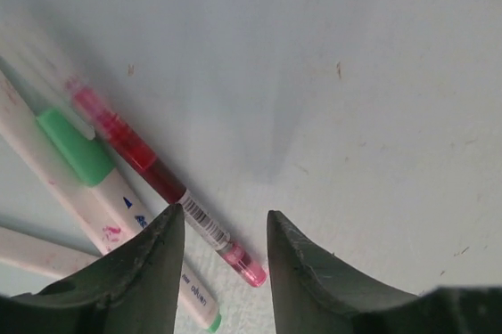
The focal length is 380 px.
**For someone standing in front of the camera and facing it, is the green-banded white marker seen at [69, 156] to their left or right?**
right

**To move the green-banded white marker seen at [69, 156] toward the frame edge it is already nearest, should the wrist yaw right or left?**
right

